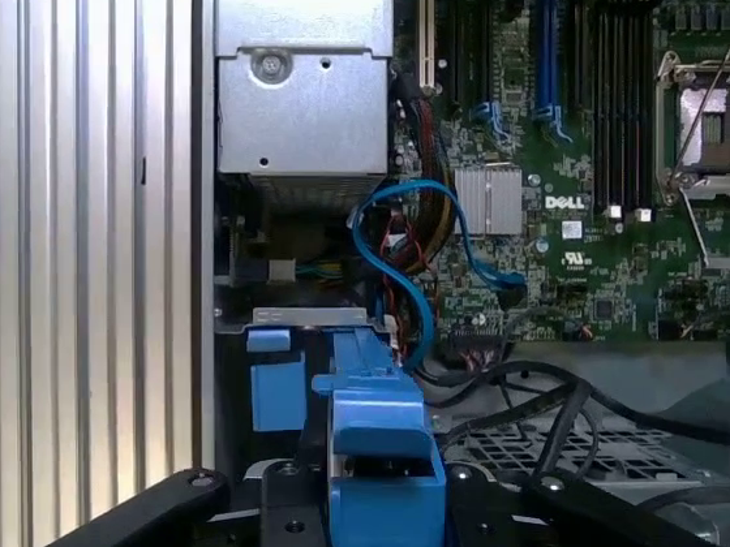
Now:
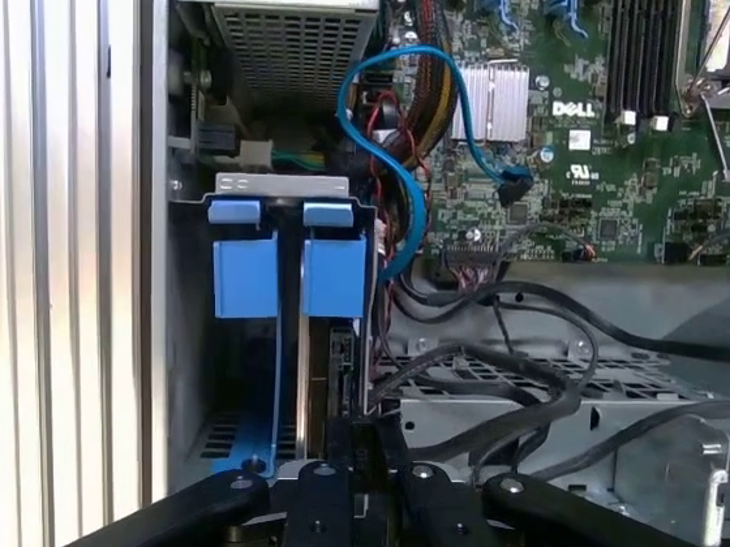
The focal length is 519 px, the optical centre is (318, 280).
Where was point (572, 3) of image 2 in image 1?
[557, 113]
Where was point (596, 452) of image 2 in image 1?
hidden
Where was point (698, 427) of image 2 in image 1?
[690, 516]
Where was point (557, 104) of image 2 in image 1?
[549, 199]
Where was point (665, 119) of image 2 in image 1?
[648, 211]
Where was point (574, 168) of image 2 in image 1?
[568, 255]
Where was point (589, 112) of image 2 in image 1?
[579, 204]
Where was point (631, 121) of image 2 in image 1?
[617, 214]
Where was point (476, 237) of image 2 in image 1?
[481, 322]
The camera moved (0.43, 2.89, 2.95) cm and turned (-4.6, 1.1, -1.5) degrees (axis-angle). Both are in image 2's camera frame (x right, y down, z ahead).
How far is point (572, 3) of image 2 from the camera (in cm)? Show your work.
Match in image 1: (557, 113)
Lens distortion: small
Corrected for the turn = (557, 113) rotated by (4.6, -1.1, 1.5) degrees = (557, 74)
Parallax in y = 74 - 3 = 71 px
Pixels from centre = 74 - 280 = -206 px
Depth = (focal length * move down - pixels from centre * move ahead) / parallax = (519 * 2.89 - (-206) * 2.95) / 71 = (1499.91 - (-607.7)) / 71 = 2107.61 / 71 = 29.7 cm
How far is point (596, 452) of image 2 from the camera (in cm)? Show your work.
Match in image 1: hidden, so can't triangulate
Depth by eye: about 23.3 cm
